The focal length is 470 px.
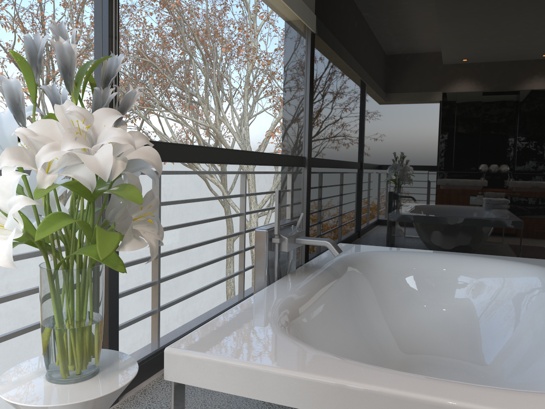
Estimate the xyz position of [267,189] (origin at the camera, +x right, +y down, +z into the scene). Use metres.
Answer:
(-0.05, -0.11, 4.75)

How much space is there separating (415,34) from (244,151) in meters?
1.94

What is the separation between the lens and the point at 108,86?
1.13 m

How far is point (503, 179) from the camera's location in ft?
12.2

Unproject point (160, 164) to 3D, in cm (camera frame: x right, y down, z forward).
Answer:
(-25, -8, 106)

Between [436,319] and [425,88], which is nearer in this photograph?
[436,319]

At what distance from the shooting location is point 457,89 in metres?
3.80

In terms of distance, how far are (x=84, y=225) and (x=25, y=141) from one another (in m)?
0.21

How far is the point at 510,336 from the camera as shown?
2.30m

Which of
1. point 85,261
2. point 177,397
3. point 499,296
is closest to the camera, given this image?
point 85,261

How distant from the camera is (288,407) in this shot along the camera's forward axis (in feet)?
6.31

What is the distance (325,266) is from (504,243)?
2.15 meters

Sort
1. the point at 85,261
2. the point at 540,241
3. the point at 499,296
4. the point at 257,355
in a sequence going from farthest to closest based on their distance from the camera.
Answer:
the point at 540,241
the point at 499,296
the point at 257,355
the point at 85,261

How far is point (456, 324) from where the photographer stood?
8.26 ft

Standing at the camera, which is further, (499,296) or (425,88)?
(425,88)

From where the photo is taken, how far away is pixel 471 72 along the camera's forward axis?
3.76m

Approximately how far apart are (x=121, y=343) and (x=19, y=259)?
178 centimetres

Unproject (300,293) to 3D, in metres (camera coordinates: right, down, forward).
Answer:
(0.11, 0.36, 1.81)

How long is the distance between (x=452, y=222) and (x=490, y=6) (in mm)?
1723

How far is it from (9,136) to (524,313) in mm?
2317

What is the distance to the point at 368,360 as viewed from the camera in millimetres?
2124

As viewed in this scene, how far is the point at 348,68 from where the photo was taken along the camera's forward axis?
4.12m

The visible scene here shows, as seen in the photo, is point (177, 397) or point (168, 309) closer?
point (177, 397)
